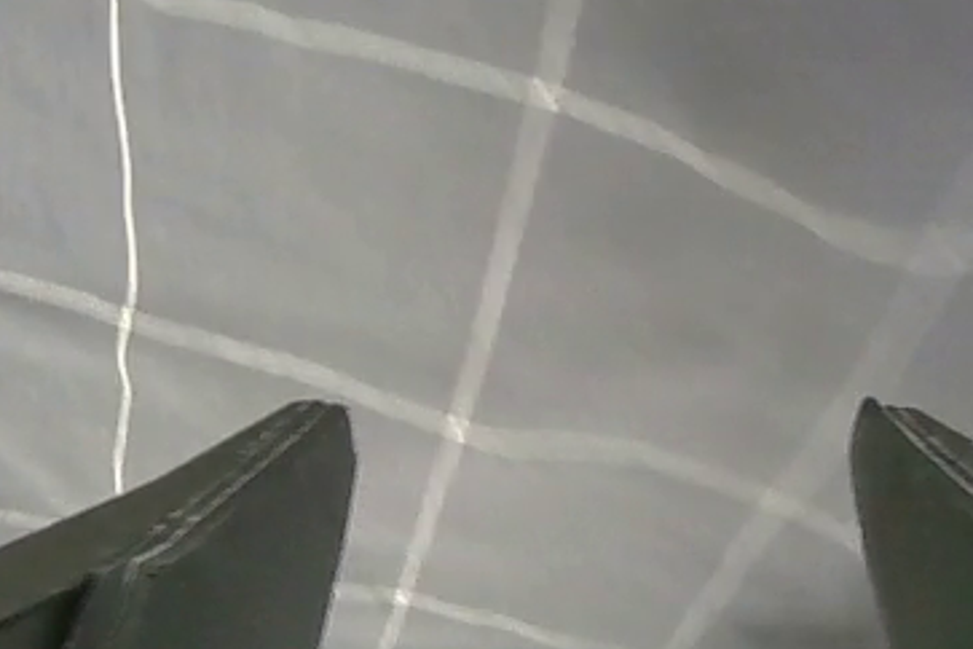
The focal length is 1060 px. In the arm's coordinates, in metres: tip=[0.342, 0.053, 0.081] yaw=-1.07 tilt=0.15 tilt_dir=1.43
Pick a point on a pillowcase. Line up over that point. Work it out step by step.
Pillowcase: at (636, 41)
Going straight down, the gripper lands at: (636, 99)
Offset right in the picture ≈ 0.000 m
Offset up in the picture ≈ 0.012 m
Picture right, in the arm's axes = (cos(yaw), sin(yaw)) = (cos(-1.07), sin(-1.07)) = (0.480, -0.877)
Picture up, in the arm's axes = (-sin(yaw), cos(yaw)) = (0.877, 0.480)
Move = offset right · picture right + offset up · picture up = 0.000 · (0.480, -0.877) + 0.012 · (0.877, 0.480) = (0.011, 0.006) m
New position = tip + move = (0.342, 0.053) + (0.011, 0.006) = (0.353, 0.059) m
Distance to move = √(0.011² + 0.006²) = 0.013 m
Lined up before the move (within 0.02 m)? 0.013 < 0.02, so yes
